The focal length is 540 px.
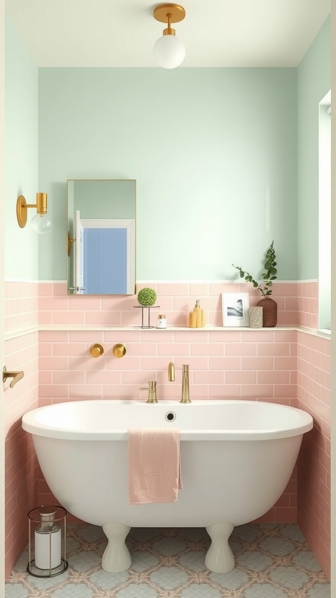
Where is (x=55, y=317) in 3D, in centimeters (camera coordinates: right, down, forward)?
(-71, 12, 341)

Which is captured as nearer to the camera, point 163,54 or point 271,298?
point 163,54

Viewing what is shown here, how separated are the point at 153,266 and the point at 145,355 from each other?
1.86 ft

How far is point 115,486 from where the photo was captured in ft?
8.44

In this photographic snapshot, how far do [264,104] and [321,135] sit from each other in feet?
1.96

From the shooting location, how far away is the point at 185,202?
342cm

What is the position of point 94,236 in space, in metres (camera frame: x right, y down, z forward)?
(-0.46, -0.39, 3.37)

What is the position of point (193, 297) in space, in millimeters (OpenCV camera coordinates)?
(165, -9, 3416)

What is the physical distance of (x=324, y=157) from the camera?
2959mm

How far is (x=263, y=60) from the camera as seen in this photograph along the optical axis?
331 cm

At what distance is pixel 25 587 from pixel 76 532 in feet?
2.02

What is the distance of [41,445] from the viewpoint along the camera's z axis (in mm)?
2664

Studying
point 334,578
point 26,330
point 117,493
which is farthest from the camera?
point 26,330

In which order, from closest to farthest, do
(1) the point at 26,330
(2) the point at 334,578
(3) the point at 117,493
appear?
(2) the point at 334,578 → (3) the point at 117,493 → (1) the point at 26,330

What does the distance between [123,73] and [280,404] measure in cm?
228

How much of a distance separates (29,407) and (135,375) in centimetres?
66

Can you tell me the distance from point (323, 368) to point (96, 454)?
122 centimetres

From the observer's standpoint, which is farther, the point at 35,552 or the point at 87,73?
the point at 87,73

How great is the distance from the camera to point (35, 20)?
9.25 ft

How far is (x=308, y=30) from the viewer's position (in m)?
2.92

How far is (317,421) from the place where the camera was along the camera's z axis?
9.46 feet

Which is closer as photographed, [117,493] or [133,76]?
[117,493]

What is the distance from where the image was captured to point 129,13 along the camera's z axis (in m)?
2.74
